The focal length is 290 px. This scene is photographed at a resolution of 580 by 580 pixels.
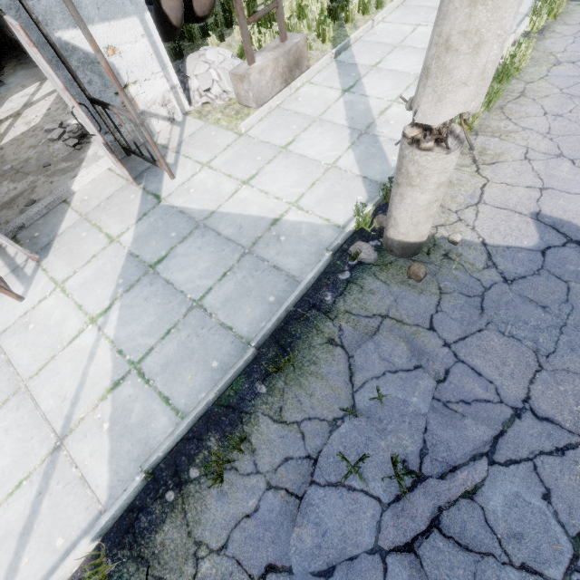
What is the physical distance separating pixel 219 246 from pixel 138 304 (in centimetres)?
133

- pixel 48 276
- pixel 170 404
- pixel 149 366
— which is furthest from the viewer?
pixel 48 276

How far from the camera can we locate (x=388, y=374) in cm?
285

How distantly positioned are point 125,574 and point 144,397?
1424 millimetres

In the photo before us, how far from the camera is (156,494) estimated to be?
8.82ft

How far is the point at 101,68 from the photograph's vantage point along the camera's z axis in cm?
483

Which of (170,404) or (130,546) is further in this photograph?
(170,404)

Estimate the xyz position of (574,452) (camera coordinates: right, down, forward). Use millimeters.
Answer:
(2334, 1337, 2383)

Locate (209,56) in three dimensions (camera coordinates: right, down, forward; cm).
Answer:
(-175, -508, 632)

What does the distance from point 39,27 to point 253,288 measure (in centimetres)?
469

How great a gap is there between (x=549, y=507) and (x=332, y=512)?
1673 millimetres

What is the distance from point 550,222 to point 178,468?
498 cm

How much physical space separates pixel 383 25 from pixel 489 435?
8784mm

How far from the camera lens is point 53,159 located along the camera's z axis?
233 inches

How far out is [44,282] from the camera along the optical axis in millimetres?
4305

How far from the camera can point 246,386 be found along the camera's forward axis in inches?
121

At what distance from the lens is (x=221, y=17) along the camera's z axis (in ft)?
29.3

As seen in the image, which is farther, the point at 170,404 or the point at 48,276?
the point at 48,276

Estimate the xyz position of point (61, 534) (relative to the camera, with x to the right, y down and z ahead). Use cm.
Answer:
(-209, 223, 264)

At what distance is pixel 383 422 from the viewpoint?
269 centimetres

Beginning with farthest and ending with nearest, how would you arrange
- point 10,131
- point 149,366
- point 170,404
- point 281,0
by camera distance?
point 10,131 > point 281,0 > point 149,366 > point 170,404

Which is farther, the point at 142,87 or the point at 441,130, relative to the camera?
the point at 142,87

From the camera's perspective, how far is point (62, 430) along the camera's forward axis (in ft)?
10.3
